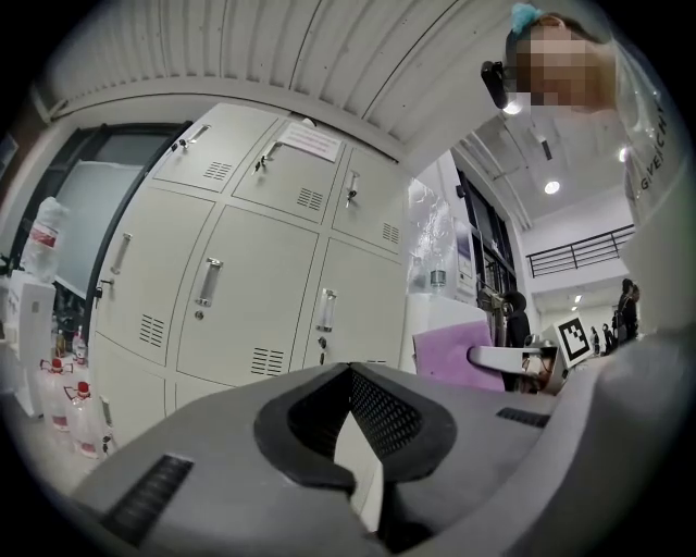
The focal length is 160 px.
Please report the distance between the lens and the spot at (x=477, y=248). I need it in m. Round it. 2.52
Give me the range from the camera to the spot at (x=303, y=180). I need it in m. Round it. 0.46
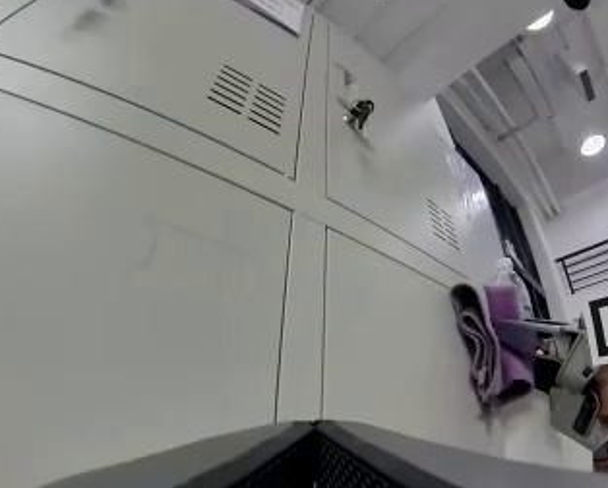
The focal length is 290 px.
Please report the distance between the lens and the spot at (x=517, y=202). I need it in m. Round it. 5.01
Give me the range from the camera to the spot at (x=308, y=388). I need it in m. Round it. 0.16
